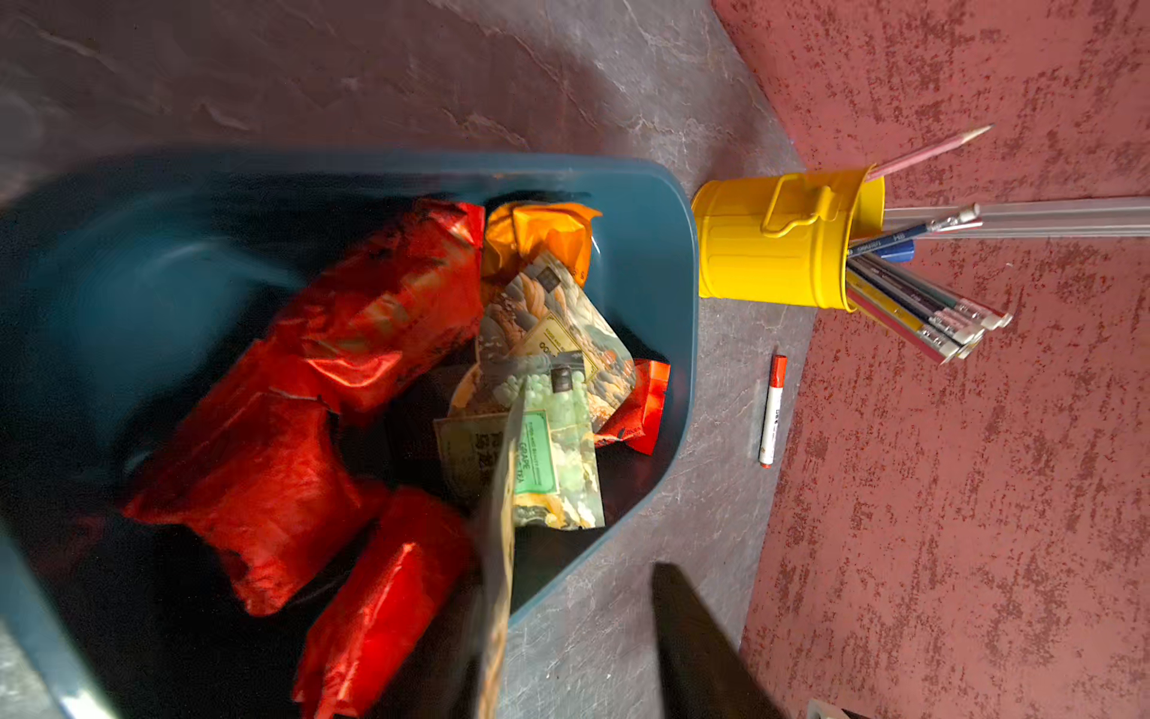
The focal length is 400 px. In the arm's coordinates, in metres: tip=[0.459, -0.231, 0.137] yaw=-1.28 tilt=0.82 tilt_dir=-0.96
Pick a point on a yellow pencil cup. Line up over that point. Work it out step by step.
Yellow pencil cup: at (780, 228)
Going straight down, the gripper lands at: (376, 433)
Gap right in the picture ≈ 0.233 m
Gap up in the picture ≈ 0.086 m
Picture right, in the arm's axes = (cos(yaw), sin(yaw)) = (cos(-1.28), sin(-1.28)) = (0.287, -0.958)
Picture up, in the arm's axes = (-sin(yaw), cos(yaw)) = (0.958, 0.287)
Move = gap right × picture right + gap up × picture up = 0.233 × (0.287, -0.958) + 0.086 × (0.958, 0.287) = (0.149, -0.199) m
New position = tip + move = (0.459, -0.231) + (0.149, -0.199) = (0.608, -0.430) m
Length of the move = √(0.149² + (-0.199)²) = 0.249 m
Lined up before the move (within 0.02 m)? 0.249 ≥ 0.02, so no
